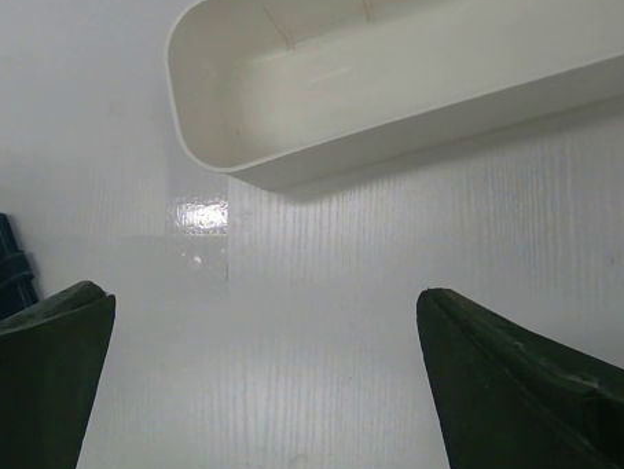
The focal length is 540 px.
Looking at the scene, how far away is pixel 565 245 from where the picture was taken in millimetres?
332

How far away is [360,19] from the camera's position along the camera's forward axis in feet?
1.16

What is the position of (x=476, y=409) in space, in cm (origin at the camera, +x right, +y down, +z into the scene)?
(3.3, 3.5, 11.0)

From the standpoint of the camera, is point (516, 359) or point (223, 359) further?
point (223, 359)

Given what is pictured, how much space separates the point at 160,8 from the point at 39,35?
105 mm

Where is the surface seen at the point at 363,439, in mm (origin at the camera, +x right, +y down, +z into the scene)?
(32, 129, 342)

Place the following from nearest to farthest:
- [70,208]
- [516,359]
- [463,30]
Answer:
[516,359] < [463,30] < [70,208]

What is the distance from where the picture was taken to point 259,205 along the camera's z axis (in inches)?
14.34

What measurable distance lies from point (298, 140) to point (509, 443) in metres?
0.29

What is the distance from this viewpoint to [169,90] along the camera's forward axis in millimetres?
291

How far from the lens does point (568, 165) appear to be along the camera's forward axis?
0.34 m

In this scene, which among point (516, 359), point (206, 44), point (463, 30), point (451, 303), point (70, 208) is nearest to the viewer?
point (516, 359)

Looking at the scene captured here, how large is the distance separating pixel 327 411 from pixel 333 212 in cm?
12.8

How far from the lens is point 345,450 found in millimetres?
343

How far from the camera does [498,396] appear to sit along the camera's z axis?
0.10 m

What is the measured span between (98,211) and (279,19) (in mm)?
186

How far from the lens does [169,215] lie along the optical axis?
37.4 cm

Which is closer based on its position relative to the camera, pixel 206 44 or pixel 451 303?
pixel 451 303

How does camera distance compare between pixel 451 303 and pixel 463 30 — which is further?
pixel 463 30

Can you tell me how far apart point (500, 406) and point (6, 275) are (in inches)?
14.91

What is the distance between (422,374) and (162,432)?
179 millimetres

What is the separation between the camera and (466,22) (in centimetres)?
34.9

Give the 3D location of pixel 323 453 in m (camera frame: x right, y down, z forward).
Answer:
(0.007, 0.140, 0.345)
